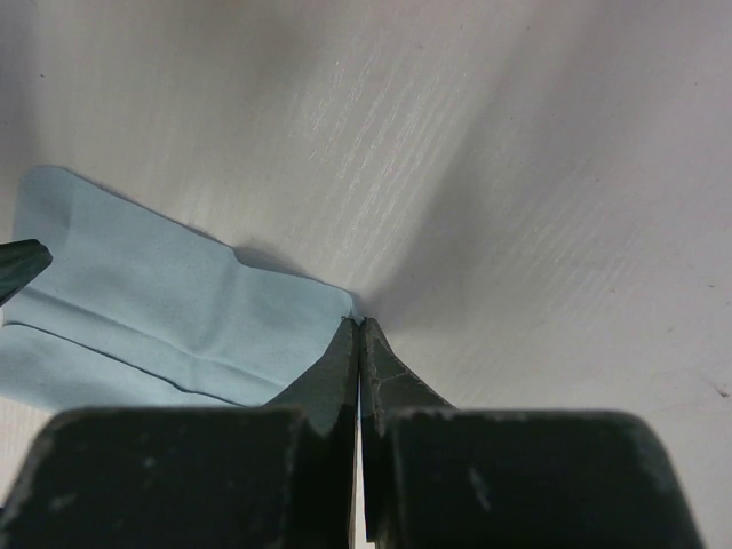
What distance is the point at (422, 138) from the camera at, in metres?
0.12 metres
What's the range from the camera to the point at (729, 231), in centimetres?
13 centimetres
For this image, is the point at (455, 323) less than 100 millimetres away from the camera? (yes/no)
no
